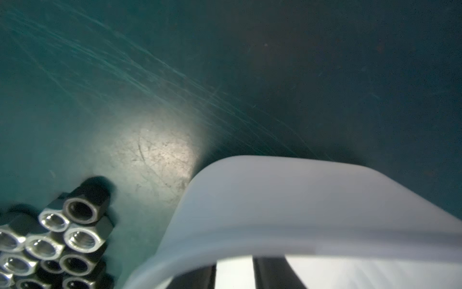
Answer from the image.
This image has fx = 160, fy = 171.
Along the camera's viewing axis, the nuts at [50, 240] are 11.0 centimetres out.
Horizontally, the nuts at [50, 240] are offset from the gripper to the left.
